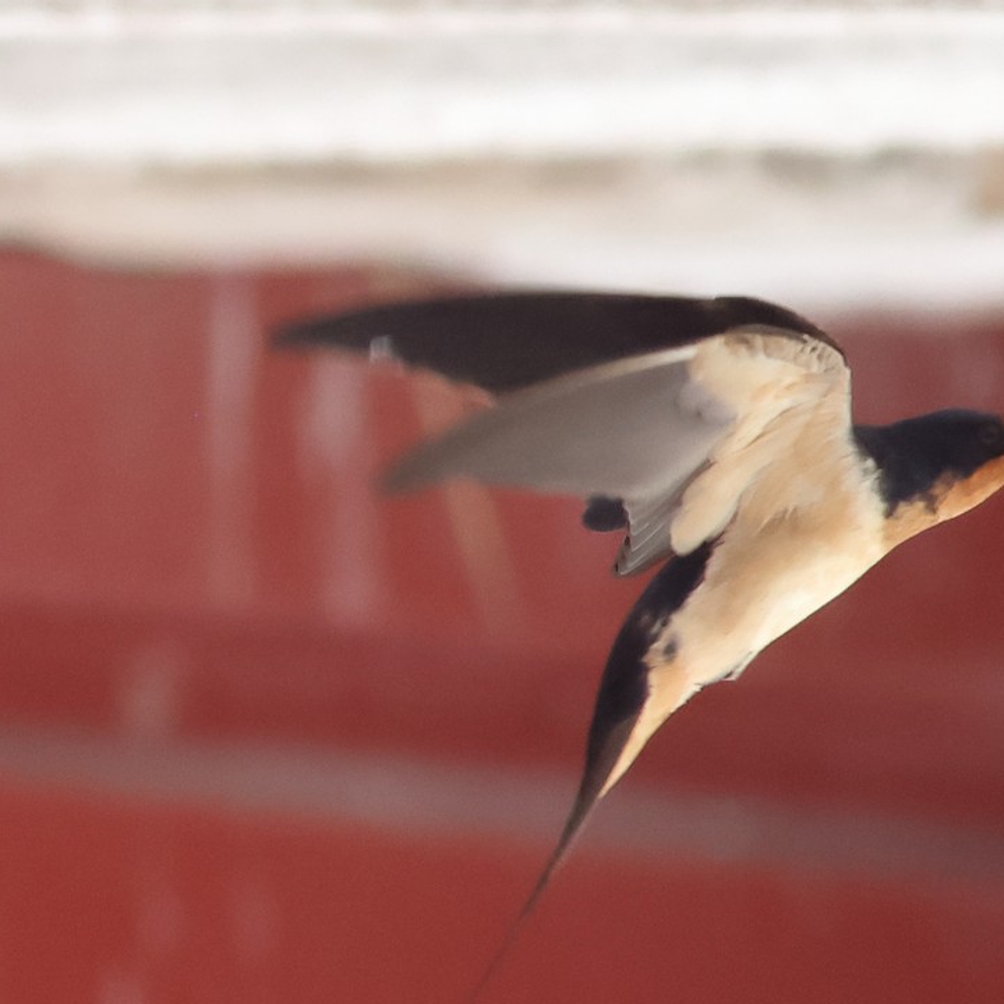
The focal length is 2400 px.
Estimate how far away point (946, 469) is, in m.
0.45
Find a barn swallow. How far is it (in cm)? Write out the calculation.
Position in the image: (683, 474)
Edge pixels: (282, 333), (904, 541)
Apparent span = √((904 - 282)² + (541 - 333)²) = 656 px
Actual span ≈ 12.0 cm
Distance from the camera = focal length × actual span / apparent span = 2400 × 12.0 / 656 = 43.9 cm
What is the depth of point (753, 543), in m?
0.45
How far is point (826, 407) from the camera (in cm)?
43.8
